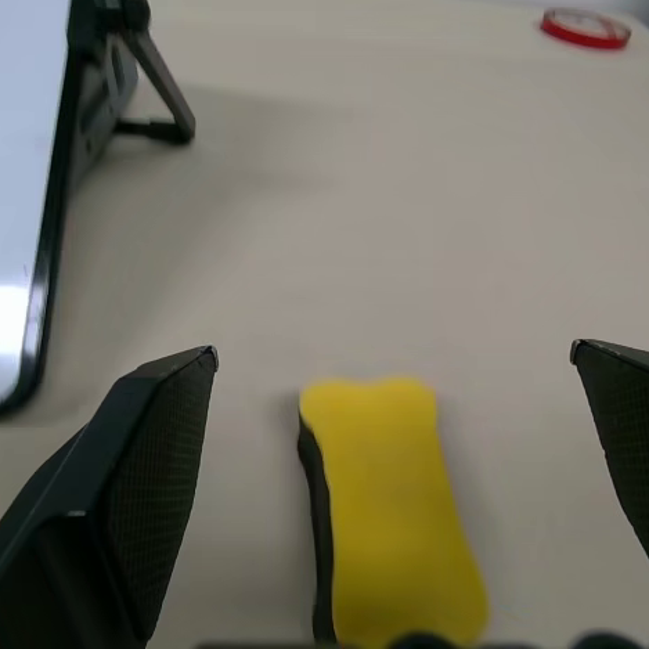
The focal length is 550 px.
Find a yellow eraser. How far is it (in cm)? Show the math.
Position in the image: (393, 511)
Endpoints: (312, 521), (455, 508)
Apparent span = √((455 - 312)² + (521 - 508)²) = 144 px
True span ≈ 4.2 cm
Distance from the camera = focal length · true span / apparent span = 550 · 4.2 / 144 = 16.0 cm
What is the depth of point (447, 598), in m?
0.141
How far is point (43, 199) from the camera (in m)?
0.190
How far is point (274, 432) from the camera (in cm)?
19.0
